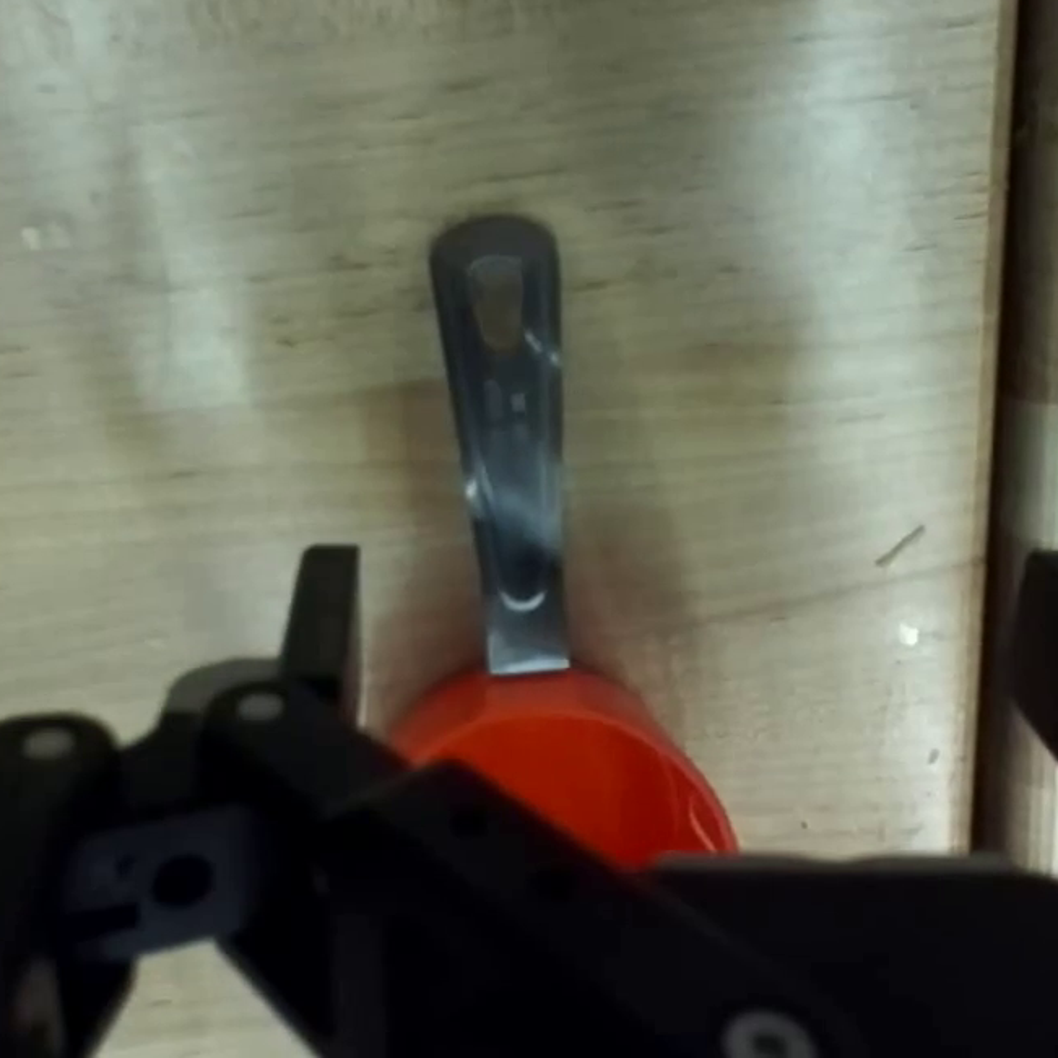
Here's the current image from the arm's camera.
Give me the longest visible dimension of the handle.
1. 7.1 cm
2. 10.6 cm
1
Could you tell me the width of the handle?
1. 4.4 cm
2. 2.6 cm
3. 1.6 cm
3
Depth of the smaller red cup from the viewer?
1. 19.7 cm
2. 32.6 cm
1
